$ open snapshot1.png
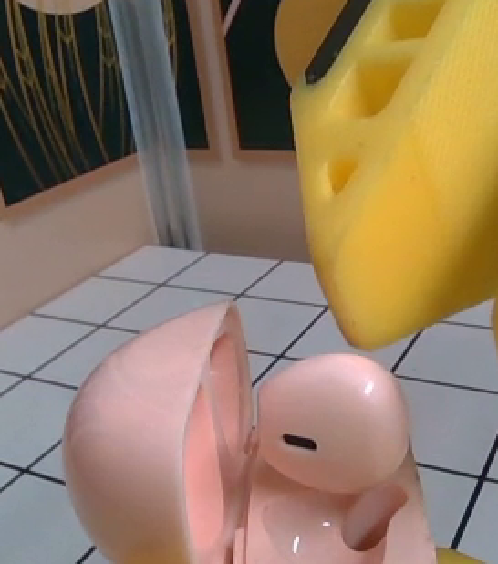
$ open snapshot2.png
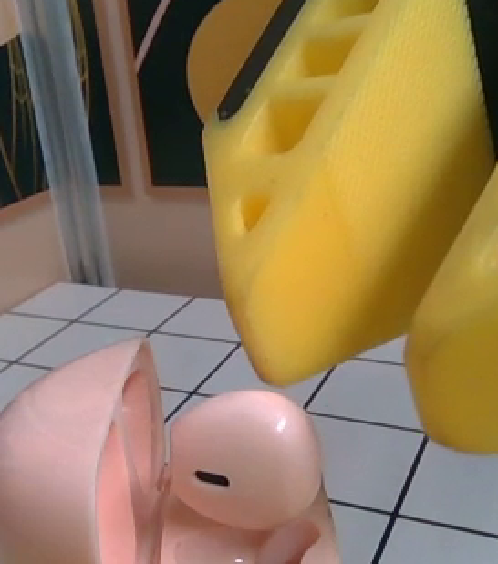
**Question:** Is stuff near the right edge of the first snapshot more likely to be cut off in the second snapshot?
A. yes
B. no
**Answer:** B

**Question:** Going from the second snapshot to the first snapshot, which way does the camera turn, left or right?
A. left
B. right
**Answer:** A

